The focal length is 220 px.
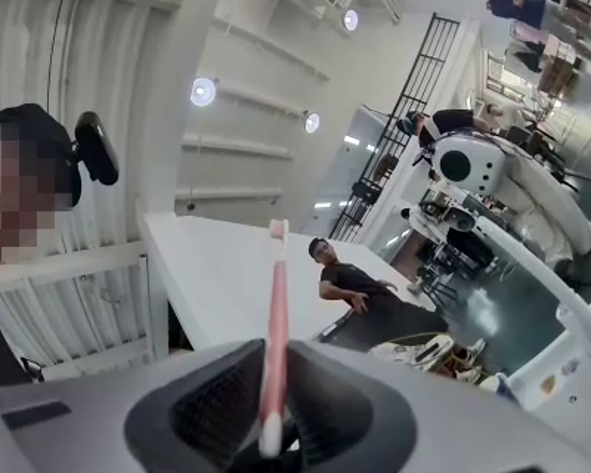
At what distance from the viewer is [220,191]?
631.1 centimetres

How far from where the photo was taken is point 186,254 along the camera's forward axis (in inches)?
49.88

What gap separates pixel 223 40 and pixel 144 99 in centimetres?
431.9

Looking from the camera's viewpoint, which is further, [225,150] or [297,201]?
[297,201]

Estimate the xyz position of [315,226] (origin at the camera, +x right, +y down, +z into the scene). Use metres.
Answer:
(0.756, -0.364, 8.442)

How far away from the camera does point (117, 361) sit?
7.221 feet

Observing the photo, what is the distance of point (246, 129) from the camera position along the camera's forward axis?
18.781ft

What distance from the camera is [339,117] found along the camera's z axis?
6.67 meters

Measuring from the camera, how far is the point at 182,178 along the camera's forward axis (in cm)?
537.3

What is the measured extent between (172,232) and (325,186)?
715.0 cm

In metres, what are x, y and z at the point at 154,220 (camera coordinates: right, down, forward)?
(-0.988, -0.108, 1.398)

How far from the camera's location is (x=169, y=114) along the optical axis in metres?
1.16

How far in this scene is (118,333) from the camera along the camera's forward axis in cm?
216.0

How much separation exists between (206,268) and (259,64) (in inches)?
222.39

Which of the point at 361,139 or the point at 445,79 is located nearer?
the point at 445,79

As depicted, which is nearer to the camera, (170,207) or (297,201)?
(170,207)

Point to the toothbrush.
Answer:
[277,318]

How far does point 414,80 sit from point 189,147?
20.330 feet
